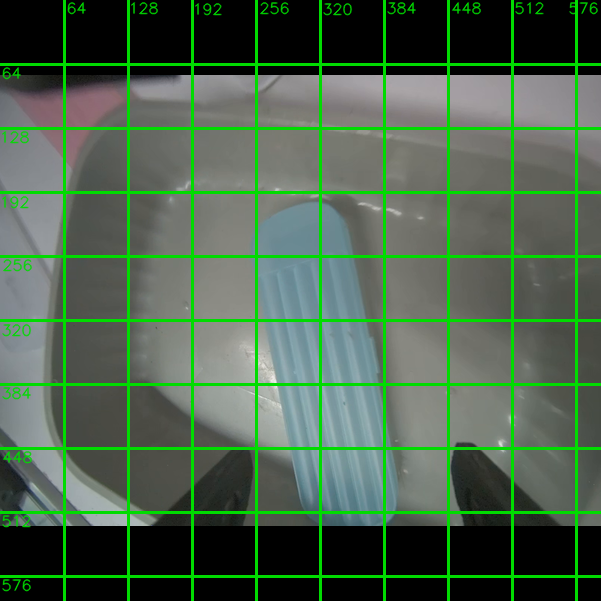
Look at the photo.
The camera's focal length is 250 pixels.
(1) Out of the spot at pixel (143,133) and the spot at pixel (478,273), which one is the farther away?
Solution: the spot at pixel (143,133)
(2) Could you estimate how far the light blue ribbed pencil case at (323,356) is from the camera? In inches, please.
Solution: around 6.5in
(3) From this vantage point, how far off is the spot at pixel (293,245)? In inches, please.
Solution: around 6.8in
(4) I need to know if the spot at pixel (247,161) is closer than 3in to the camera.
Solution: no
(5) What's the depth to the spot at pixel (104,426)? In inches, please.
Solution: around 8.7in
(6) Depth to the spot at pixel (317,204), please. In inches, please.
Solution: around 6.6in
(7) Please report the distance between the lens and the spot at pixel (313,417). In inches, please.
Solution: around 6.5in
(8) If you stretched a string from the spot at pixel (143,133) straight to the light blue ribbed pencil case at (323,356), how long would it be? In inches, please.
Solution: around 7.4in
